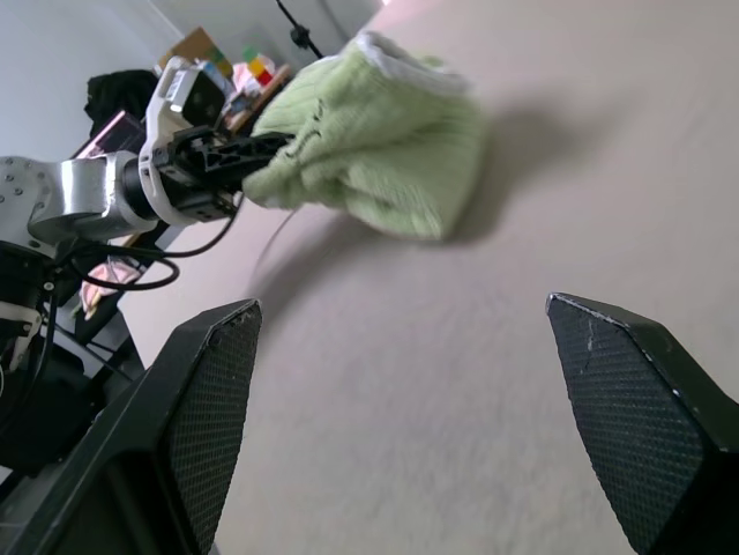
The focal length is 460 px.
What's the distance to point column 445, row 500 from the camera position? approx. 0.170m
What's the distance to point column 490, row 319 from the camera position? approx. 0.209m
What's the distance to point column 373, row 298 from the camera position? approx. 0.274m
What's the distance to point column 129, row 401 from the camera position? approx. 0.061m
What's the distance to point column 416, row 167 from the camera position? approx. 0.254m
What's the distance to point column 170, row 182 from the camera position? approx. 0.308m
